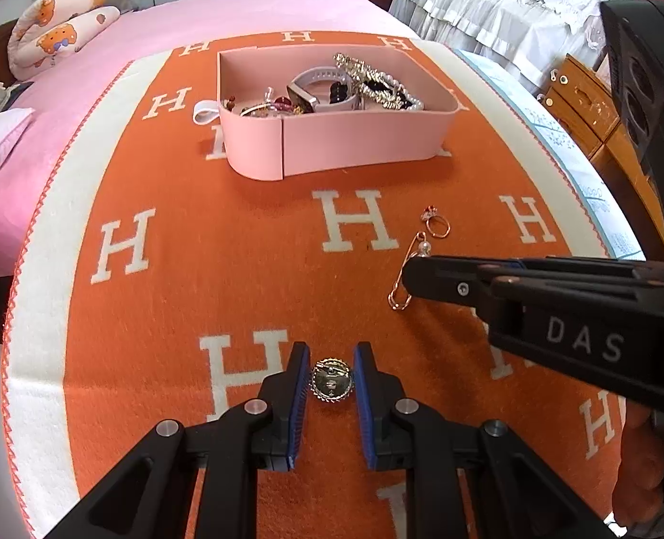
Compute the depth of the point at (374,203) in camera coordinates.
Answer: I'd say 193mm.
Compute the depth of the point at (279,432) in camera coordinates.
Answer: I'd say 71mm.
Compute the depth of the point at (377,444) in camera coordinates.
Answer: I'd say 68mm.
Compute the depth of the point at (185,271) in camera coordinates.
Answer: I'd say 157mm.
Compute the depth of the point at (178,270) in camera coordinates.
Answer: I'd say 157mm.
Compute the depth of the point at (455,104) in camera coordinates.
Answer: I'd say 196mm.
